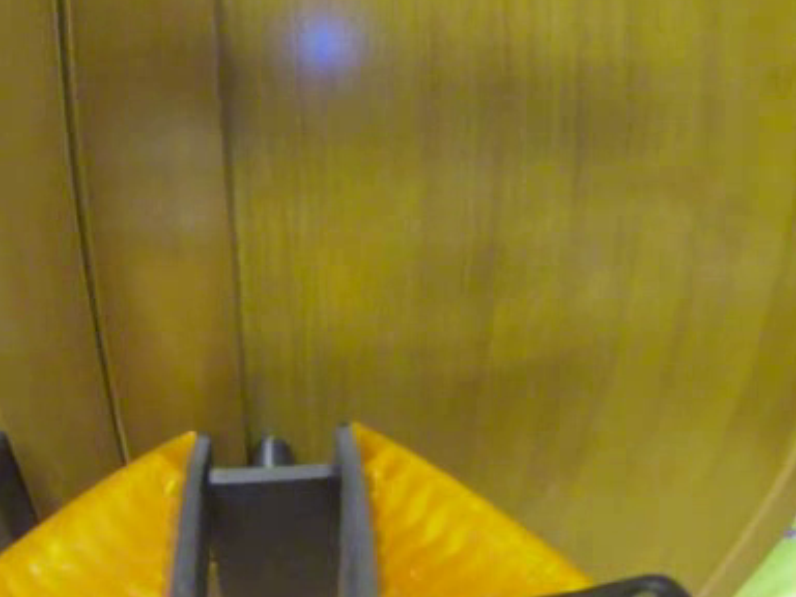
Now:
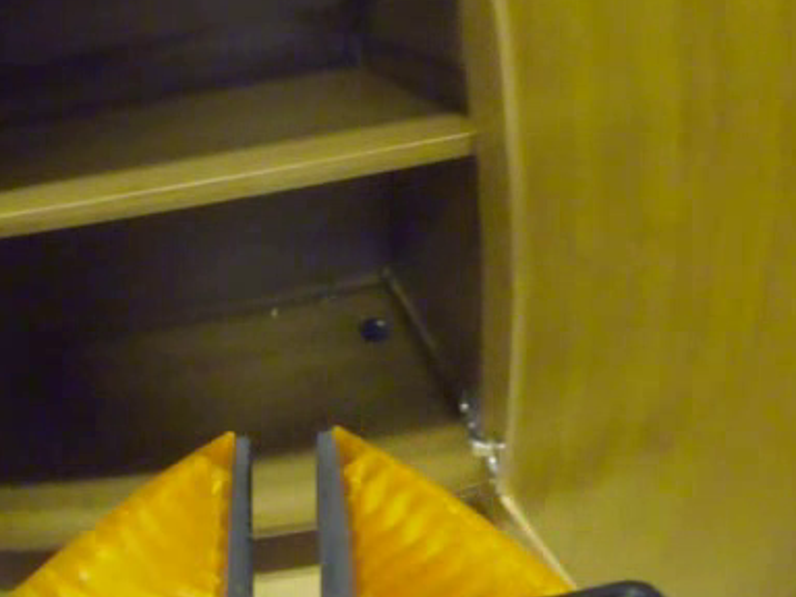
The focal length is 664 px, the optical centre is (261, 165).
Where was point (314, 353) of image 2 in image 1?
hidden
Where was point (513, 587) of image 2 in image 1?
on the gripper
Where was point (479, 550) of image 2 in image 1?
on the gripper
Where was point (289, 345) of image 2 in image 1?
hidden
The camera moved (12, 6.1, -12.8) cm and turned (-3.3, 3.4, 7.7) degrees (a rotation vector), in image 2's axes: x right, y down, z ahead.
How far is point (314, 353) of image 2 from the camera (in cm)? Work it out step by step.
Same point in image 1: hidden, so can't triangulate
Depth by eye ≈ 61.0 cm
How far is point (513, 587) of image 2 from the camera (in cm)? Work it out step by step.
Same point in image 1: it moves with the camera, so can't triangulate
Depth by eye ≈ 7.5 cm
